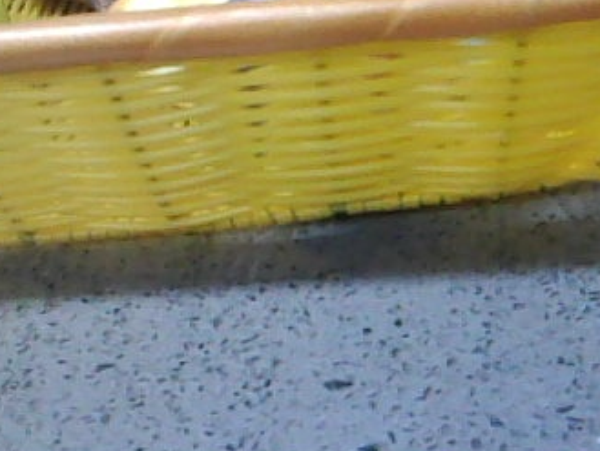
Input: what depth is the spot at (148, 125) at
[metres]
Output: 0.192
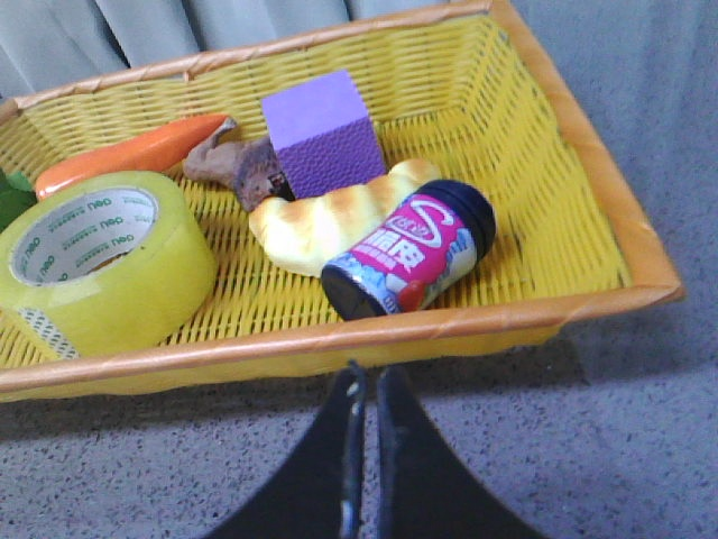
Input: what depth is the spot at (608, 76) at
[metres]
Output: 0.419
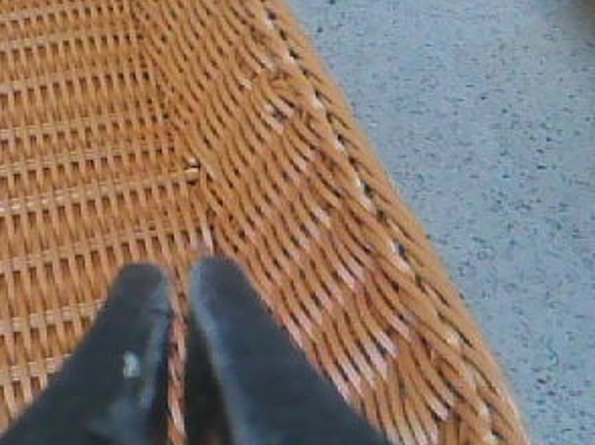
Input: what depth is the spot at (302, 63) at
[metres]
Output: 0.317
